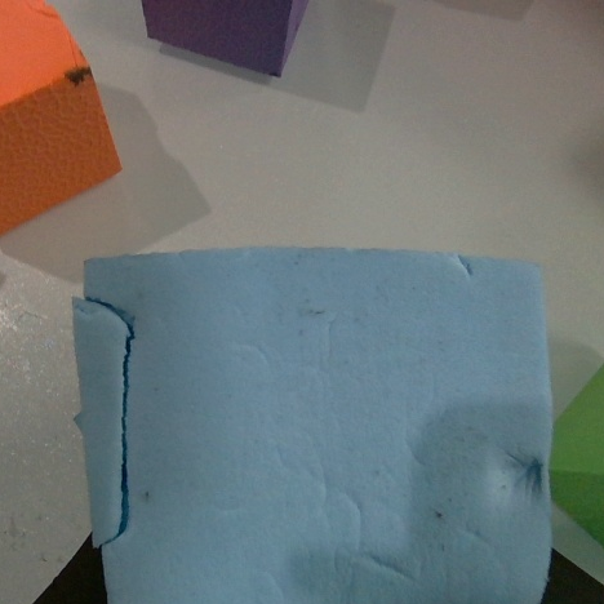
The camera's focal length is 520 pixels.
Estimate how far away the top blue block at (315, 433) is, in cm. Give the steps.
Actual size: about 5.8 cm
Endpoints: (81, 433), (551, 433)
Size in pixels = 551 - 81 = 470 px
Depth = focal length * actual size / size in pixels = 520 * 5.8 / 470 = 6.4 cm
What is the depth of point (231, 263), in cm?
6.5
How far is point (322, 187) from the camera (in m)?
0.21
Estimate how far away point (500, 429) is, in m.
0.06
